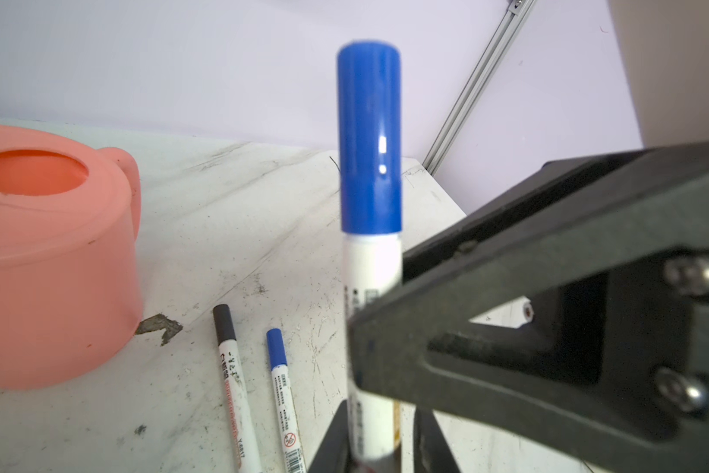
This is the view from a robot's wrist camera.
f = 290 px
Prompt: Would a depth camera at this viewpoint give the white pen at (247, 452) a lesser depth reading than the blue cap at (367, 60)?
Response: no

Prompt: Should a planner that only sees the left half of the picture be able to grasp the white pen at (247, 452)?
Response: yes

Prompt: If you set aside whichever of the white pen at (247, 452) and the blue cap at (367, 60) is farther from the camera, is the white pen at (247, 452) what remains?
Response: no

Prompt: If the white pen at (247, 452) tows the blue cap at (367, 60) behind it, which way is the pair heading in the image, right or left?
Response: left

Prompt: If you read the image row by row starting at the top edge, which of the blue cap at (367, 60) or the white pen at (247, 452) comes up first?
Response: the blue cap

